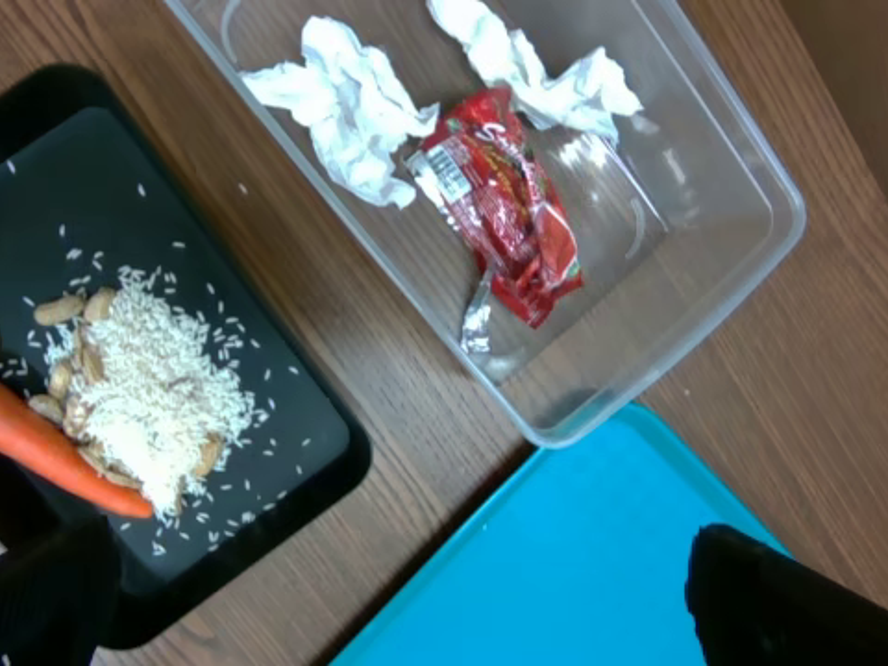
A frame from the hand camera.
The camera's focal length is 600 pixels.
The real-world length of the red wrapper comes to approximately 12.5 cm.
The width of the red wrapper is 6.1 cm.
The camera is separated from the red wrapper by 34.6 cm.
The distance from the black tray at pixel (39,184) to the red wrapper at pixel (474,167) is 24.3 cm.
